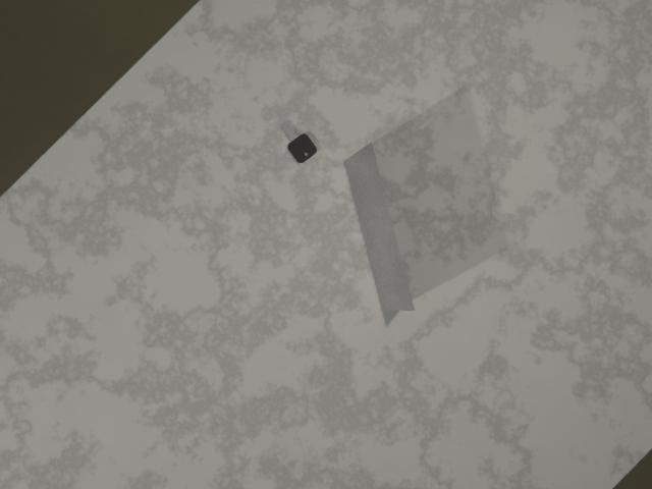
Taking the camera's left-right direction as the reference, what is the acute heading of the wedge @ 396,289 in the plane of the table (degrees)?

76°

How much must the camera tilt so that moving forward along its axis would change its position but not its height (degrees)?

89°

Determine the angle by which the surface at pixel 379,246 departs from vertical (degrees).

21°

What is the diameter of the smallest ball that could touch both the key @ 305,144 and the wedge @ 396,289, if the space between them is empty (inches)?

1 inch

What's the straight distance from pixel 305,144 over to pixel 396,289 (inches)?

7 inches

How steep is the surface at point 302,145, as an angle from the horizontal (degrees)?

0°

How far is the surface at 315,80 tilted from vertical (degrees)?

90°

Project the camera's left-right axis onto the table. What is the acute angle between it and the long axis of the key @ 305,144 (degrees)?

54°

